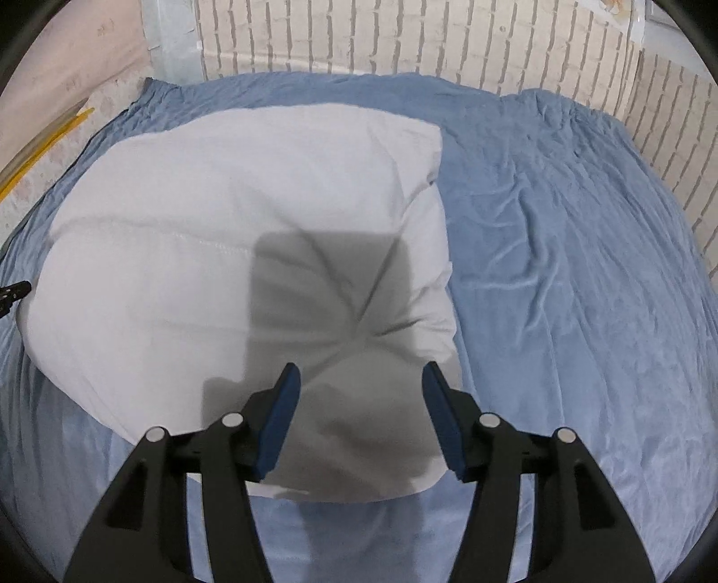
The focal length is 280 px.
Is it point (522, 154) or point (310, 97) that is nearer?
point (522, 154)

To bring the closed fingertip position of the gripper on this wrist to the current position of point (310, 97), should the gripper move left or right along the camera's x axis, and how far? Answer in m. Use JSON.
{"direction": "left", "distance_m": 0.128}

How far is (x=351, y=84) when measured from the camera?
0.63 metres

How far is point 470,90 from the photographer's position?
2.177 feet

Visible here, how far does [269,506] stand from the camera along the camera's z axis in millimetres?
135

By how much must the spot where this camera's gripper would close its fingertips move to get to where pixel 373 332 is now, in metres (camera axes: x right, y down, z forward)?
(0.008, -0.011, 0.056)

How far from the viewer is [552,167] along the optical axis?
0.42m

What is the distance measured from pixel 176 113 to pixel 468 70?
1.02 metres

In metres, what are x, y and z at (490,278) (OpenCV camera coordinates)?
(0.138, -0.017, 0.269)

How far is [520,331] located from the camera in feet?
0.77

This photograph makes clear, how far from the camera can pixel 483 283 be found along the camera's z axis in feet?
0.87

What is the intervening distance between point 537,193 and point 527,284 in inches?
8.34

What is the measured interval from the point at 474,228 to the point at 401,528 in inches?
12.38

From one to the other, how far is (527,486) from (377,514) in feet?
0.41

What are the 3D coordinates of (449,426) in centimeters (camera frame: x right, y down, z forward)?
(2.9, 4.3, 7.9)

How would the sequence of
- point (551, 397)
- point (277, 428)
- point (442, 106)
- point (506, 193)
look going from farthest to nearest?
point (442, 106) > point (506, 193) > point (551, 397) > point (277, 428)

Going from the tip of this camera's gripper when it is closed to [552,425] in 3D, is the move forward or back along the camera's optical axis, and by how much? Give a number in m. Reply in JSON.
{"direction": "forward", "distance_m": 0.049}

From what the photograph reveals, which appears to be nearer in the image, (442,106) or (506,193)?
(506,193)

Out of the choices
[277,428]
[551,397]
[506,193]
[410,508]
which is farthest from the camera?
[506,193]

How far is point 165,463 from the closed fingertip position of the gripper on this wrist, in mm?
97

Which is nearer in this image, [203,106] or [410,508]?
[410,508]

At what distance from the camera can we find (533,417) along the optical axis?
0.610 ft

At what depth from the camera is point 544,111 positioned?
0.58m

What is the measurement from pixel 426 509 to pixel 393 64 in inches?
45.74

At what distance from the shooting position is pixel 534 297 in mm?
253

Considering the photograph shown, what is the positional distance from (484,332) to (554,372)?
85 millimetres

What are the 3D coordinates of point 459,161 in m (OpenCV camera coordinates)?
(0.165, -0.220, 0.396)
